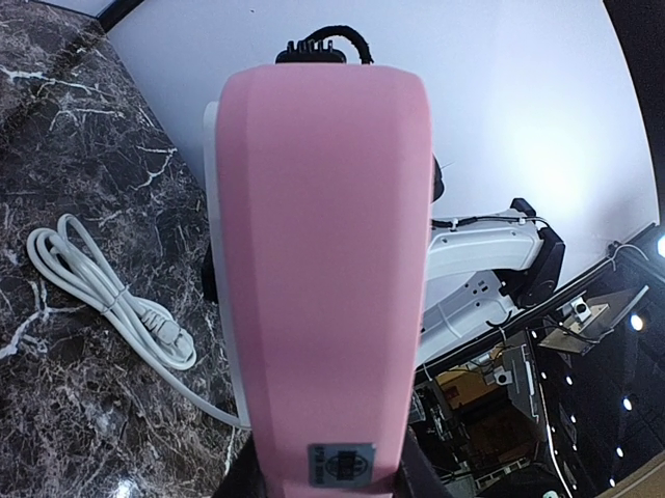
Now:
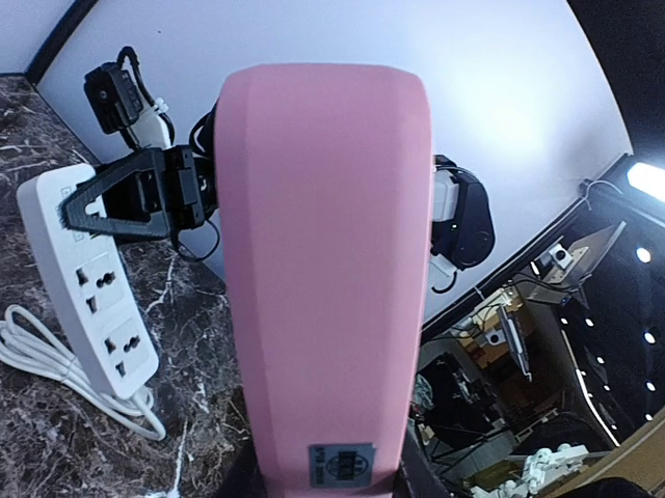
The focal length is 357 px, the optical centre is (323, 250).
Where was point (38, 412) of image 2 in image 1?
[89, 393]
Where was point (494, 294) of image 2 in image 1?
[515, 335]
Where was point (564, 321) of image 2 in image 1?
[544, 375]
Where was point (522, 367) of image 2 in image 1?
[529, 409]
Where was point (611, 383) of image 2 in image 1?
[579, 443]
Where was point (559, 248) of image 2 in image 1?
[580, 302]
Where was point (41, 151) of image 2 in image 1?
[109, 100]
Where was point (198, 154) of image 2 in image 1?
hidden
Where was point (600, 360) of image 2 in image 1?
[572, 419]
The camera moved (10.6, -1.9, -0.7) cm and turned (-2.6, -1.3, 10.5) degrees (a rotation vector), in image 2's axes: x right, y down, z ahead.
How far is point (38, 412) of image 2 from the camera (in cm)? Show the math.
Match in image 1: (89, 393)
Lens distortion: too large to triangulate
Depth ~ 22.0 cm
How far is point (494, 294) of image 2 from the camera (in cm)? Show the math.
Match in image 1: (515, 335)
Lens distortion: too large to triangulate
Depth ~ 76.4 cm
